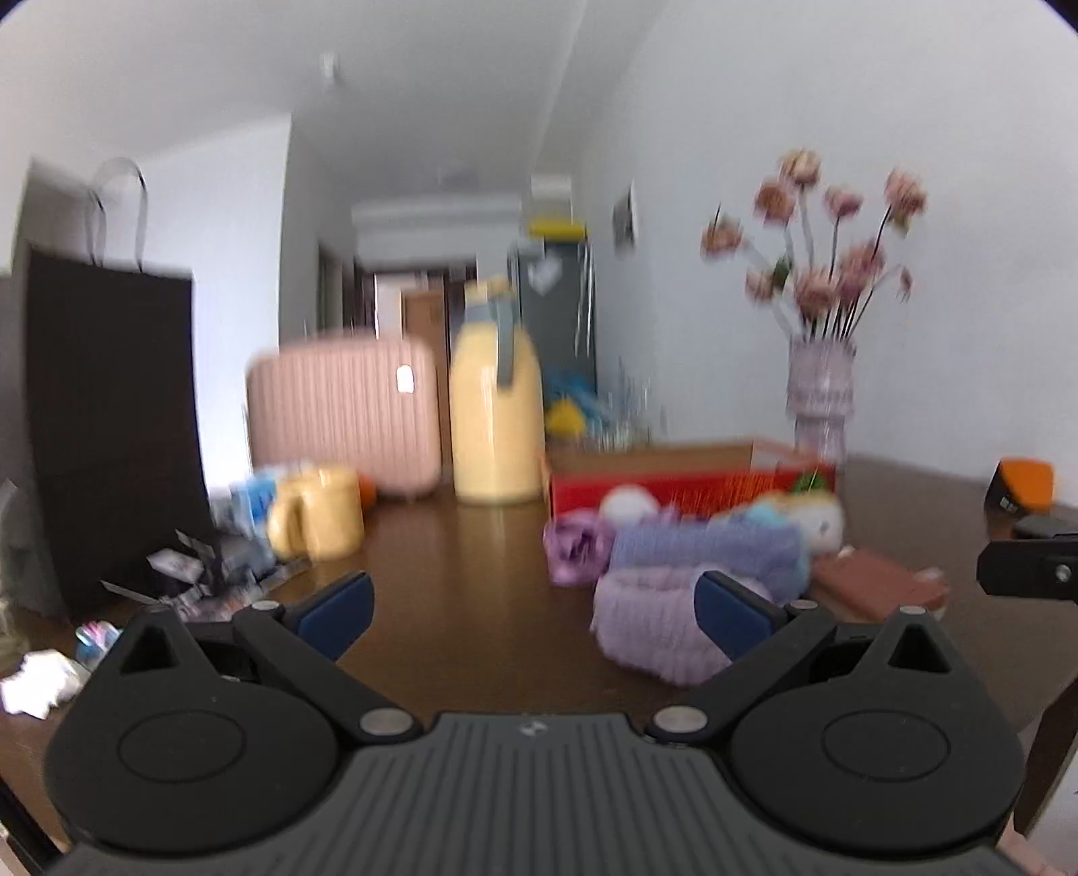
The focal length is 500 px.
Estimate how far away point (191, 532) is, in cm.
47.0
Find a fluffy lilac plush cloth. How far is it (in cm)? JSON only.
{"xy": [645, 628], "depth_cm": 26.1}
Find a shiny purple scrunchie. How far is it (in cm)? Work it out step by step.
Pixel: (578, 540)
Opposite edges: (575, 511), (586, 583)
Span in pixels = sqrt((586 - 575)^2 + (583 - 511)^2) = 73 px
Real span: about 6.2 cm
Distance from the camera = focal length * real span / span in pixels = 500 * 6.2 / 73 = 42.5 cm
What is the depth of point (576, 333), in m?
3.381
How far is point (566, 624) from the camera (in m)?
0.345
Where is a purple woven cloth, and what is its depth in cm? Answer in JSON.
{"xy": [765, 554], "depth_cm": 29.6}
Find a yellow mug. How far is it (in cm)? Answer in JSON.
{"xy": [316, 515], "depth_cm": 48.5}
